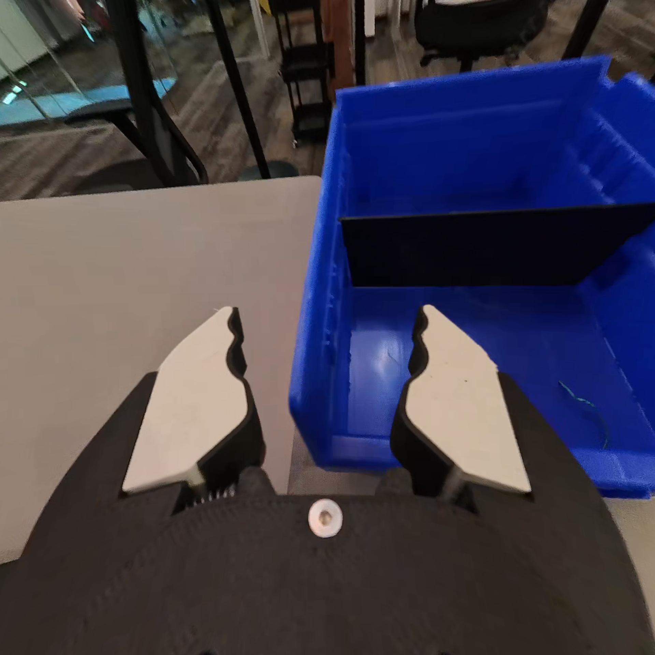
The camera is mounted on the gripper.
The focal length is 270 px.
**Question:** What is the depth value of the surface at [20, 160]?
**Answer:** Seen from the camera, the surface at [20, 160] lies at a depth of 2.32m.

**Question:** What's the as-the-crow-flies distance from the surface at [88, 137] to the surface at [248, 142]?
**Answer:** Measured point to point, the surface at [88, 137] and the surface at [248, 142] are 1.60m apart.

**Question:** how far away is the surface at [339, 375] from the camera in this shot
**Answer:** The estimated depth of the surface at [339, 375] from the camera is 0.17m.

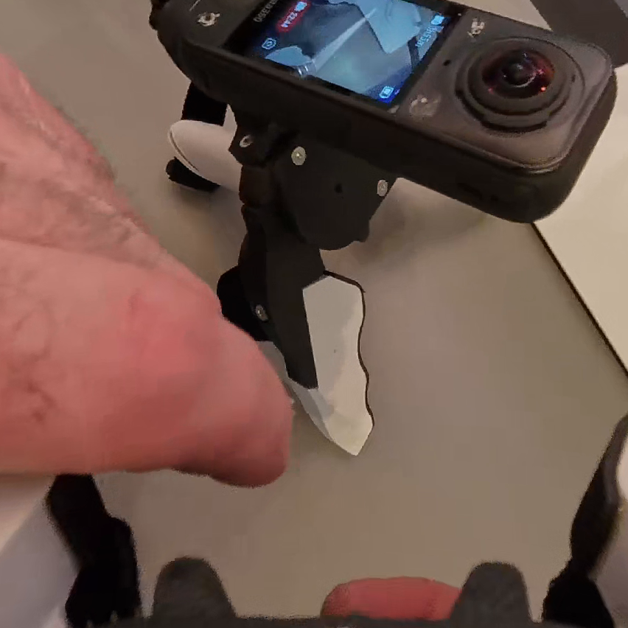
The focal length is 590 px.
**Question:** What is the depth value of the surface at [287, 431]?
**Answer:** Seen from the camera, the surface at [287, 431] lies at a depth of 0.09m.

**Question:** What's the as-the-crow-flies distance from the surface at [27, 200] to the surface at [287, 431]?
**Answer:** Measured point to point, the surface at [27, 200] and the surface at [287, 431] are 0.05m apart.

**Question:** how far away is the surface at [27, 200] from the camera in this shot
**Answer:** The estimated depth of the surface at [27, 200] from the camera is 0.08m.

